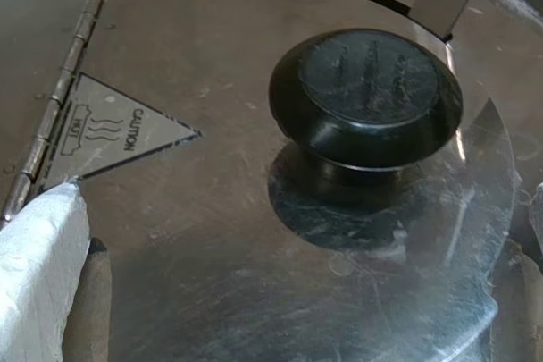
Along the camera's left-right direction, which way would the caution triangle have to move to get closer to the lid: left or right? Right.
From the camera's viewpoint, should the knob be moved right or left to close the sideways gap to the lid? Left.
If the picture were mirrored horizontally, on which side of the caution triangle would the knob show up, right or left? Left.
